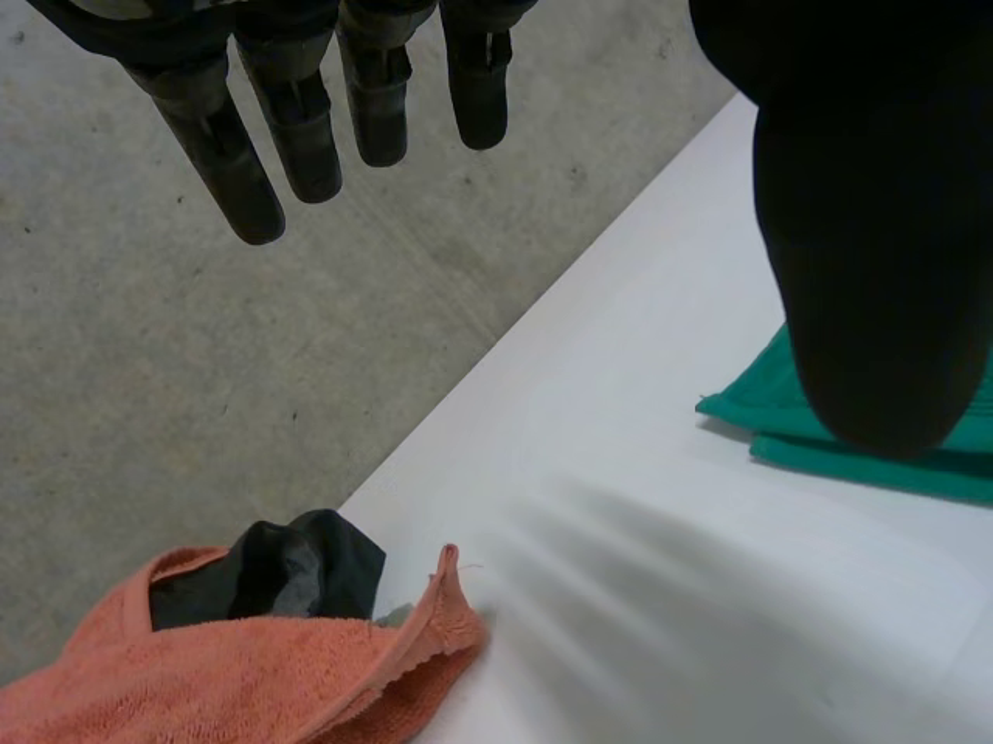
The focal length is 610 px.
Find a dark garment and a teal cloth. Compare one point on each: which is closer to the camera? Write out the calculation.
Dark garment: pixel (315, 566), depth: about 36.9 cm
Teal cloth: pixel (764, 402), depth: about 27.9 cm
Compare the depths: 27.9 < 36.9
Answer: teal cloth
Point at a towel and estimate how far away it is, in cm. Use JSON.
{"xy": [290, 681], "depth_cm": 26.9}
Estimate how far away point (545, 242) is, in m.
0.710
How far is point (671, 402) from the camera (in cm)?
34.2
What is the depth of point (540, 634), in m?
0.273
